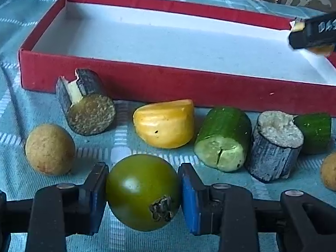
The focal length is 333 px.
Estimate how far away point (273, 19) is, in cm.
42.2
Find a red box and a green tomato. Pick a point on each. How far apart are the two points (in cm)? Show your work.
Red box: pixel (190, 85), depth ≈ 24.9 cm
Green tomato: pixel (142, 191), depth ≈ 12.3 cm
Offset across the image ≈ 5.6 cm
Depth offset = 24.9 - 12.3 = 12.6 cm
Straight-line distance = sqrt(offset across the image^2 + depth offset^2) = sqrt(5.6^2 + 12.6^2) = 13.8 cm
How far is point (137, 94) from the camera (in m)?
0.25
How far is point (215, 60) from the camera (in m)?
0.35
